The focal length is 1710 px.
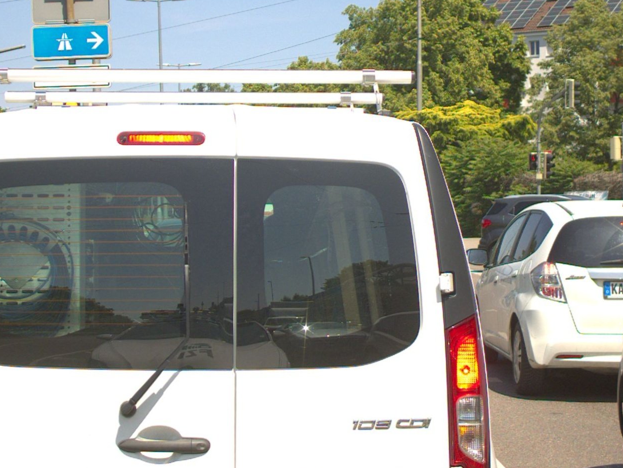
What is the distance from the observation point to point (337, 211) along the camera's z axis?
475 centimetres

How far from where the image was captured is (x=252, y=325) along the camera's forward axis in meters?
4.35

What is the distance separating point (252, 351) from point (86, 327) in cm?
44

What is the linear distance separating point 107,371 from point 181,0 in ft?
186

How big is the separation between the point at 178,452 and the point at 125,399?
0.64 feet

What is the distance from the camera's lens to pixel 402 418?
444cm

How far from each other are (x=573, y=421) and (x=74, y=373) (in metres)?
8.09

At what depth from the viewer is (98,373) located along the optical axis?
4.35 m

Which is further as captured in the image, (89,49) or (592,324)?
(89,49)

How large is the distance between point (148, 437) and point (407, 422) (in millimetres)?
672

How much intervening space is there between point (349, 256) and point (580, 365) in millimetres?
8277

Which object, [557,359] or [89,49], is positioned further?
[89,49]

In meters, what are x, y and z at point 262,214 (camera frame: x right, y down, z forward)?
(-0.13, -0.05, 4.48)

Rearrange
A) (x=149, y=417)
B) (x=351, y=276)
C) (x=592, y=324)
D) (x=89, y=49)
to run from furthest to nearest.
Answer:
1. (x=89, y=49)
2. (x=592, y=324)
3. (x=351, y=276)
4. (x=149, y=417)

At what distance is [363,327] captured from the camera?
189 inches

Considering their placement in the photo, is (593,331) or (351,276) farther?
(593,331)

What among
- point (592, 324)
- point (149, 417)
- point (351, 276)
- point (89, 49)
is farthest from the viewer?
point (89, 49)

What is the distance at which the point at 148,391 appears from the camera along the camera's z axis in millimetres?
4371

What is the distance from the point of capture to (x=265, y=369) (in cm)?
434

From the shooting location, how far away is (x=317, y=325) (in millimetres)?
4416

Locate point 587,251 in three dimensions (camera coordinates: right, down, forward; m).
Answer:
(2.25, 0.14, 14.06)

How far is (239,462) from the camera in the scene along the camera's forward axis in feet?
14.5

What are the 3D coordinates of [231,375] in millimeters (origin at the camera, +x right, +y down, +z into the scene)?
(-204, 360, 4401)
